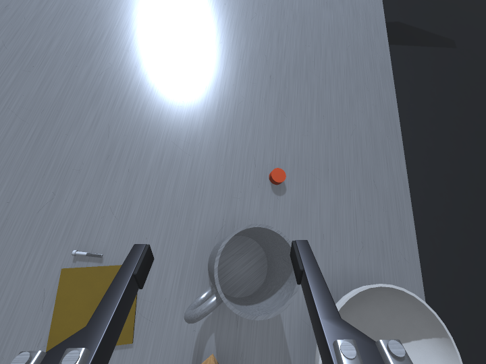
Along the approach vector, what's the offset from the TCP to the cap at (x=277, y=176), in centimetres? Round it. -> approx. 19 centimetres
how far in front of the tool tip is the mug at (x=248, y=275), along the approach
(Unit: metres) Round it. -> approx. 0.09 metres
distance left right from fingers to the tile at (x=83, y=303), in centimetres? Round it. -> 16 centimetres to the left
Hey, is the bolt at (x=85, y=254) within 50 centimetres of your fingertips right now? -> yep
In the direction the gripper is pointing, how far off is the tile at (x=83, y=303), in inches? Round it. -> approx. 2 inches
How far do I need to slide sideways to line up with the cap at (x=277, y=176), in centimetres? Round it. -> 7 centimetres to the right
